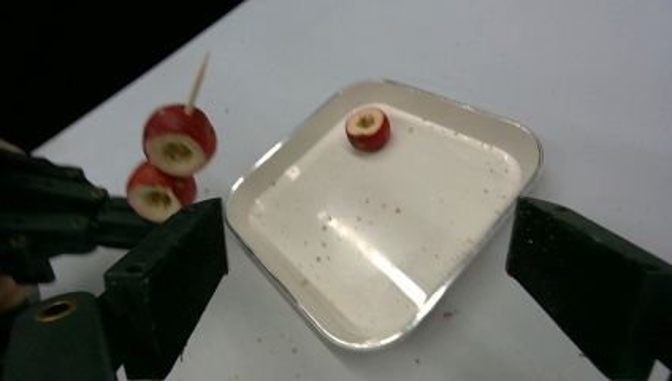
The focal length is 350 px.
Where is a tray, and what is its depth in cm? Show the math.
Location: (362, 226)
Edges: (284, 293), (479, 109)
Size in the image = sqrt((479 - 284)**2 + (293 - 109)**2) = 268 px
Actual size ~ 15.2 cm
Distance from the camera = focal length * actual size / size in the image = 350 * 15.2 / 268 = 19.9 cm
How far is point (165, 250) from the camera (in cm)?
6.9
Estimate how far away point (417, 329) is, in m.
0.159
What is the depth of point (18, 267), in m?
0.150
